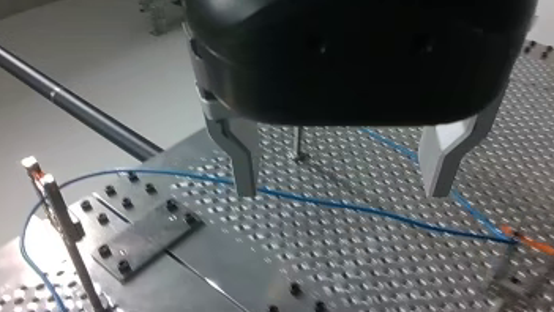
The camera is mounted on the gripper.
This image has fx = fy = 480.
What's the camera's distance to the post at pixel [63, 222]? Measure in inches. It's 13.3 in away.
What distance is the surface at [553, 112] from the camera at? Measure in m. Around 0.673 m.
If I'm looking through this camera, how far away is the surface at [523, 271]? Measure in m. 0.466 m or so.
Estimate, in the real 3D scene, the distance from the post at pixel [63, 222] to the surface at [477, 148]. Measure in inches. Roughly 19.4 in.
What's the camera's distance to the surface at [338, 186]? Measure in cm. I'd say 55.9 cm.
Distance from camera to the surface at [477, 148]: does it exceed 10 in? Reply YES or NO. YES.
